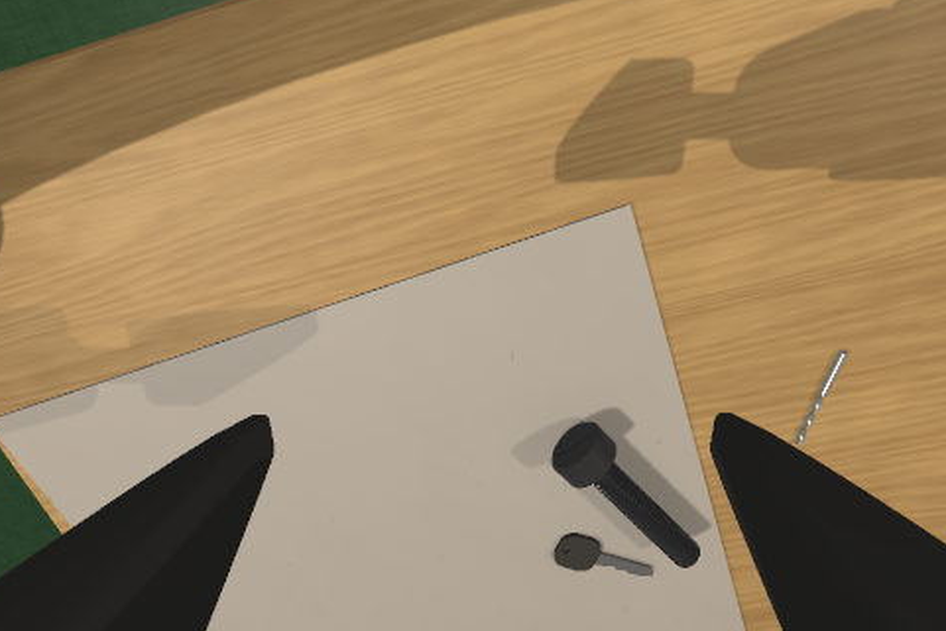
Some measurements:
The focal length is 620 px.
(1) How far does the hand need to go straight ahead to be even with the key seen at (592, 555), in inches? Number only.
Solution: 5.5
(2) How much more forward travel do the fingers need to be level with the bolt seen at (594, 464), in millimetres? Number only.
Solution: 112
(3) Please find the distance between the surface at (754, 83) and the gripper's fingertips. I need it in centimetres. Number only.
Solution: 18.8
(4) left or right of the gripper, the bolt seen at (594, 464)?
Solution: right
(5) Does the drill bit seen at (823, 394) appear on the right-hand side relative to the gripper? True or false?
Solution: true
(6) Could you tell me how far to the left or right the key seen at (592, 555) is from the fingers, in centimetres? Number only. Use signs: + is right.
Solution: 6.0
